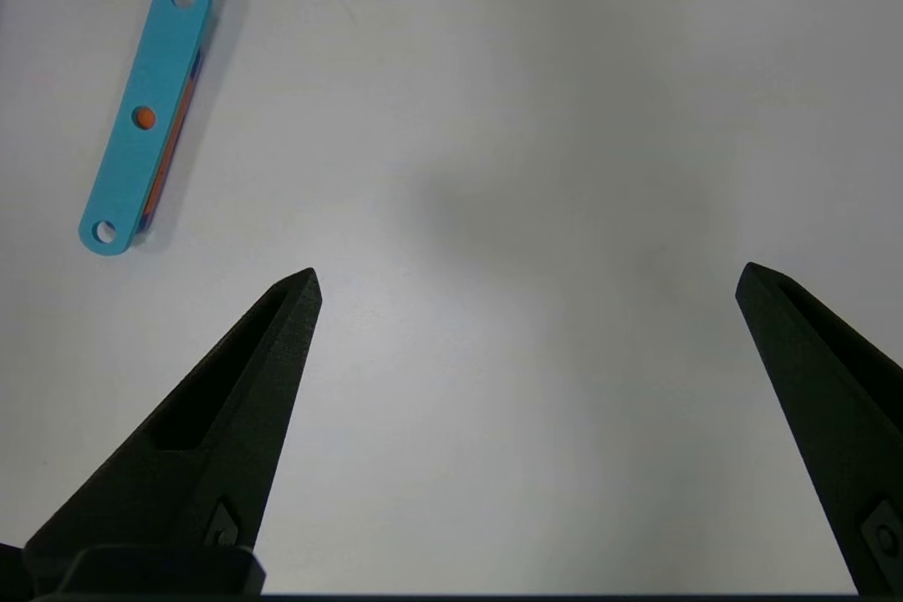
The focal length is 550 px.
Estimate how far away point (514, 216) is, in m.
0.249
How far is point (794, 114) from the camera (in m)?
0.252
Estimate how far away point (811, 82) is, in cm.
25.0
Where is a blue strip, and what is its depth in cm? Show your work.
Position in the image: (172, 34)
Edge pixels: (117, 114), (170, 132)
Apparent size = √((170 - 117)² + (132 - 114)²) = 56 px
Physical size ≈ 2.2 cm
Depth = focal length × physical size / apparent size = 550 × 2.2 / 56 = 21.6 cm
